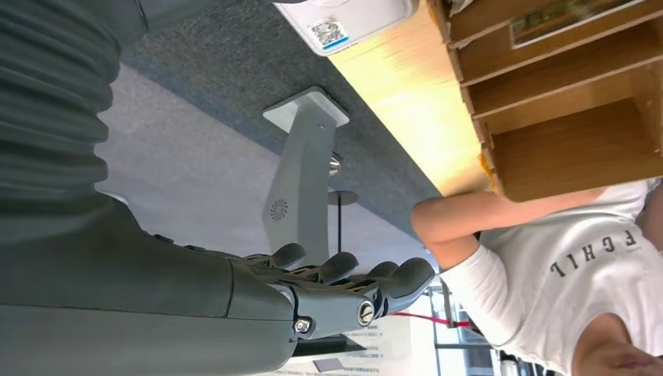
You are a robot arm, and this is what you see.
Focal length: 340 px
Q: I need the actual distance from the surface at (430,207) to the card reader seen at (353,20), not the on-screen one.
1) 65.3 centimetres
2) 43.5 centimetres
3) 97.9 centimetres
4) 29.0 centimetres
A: 2) 43.5 centimetres
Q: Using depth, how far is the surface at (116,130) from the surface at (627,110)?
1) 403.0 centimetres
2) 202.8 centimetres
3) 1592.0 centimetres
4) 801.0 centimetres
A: 2) 202.8 centimetres
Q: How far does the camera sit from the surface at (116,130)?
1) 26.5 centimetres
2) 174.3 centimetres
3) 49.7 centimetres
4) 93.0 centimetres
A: 2) 174.3 centimetres
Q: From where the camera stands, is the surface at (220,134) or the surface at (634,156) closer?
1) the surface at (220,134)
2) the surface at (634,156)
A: 2) the surface at (634,156)
